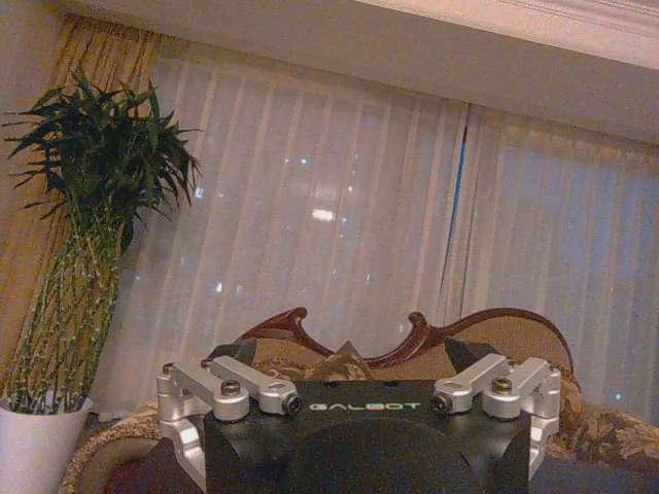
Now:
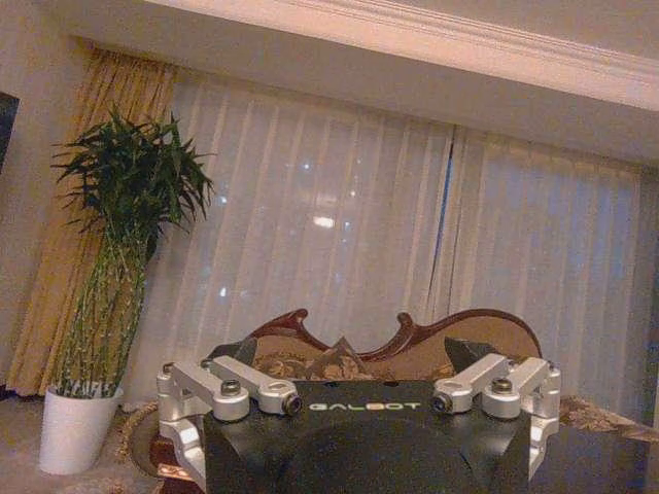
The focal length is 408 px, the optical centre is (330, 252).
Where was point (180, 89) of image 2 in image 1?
[164, 61]
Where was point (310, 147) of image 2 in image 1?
[309, 128]
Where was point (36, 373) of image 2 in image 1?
out of view
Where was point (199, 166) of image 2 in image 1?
[182, 143]
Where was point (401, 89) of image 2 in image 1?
[413, 59]
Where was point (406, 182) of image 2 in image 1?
[415, 168]
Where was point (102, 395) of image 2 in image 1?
[65, 409]
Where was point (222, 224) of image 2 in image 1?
[211, 213]
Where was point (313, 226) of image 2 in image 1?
[312, 216]
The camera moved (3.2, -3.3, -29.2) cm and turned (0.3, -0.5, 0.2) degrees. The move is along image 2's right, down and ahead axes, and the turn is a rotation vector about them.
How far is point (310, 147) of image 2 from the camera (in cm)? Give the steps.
Same point in image 1: (309, 128)
Lens distortion: small
Corrected for the turn = (309, 128) rotated by (-0.3, 0.5, -0.2) degrees = (312, 130)
Shift in y = 130 - 147 = -17 px
Pixels from centre = 130 - 252 = -122 px
Depth = (focal length × move down - pixels from centre × move ahead) / shift = (408 × (-3.3) - (-122) × (-29.2)) / (-17) = (-1346.4 - 3562.4) / (-17) = -4908.8 / (-17) = 288.8 cm
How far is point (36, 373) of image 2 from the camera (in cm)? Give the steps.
Same point in image 1: out of view, so can't triangulate
Estimated depth ≈ 253.3 cm
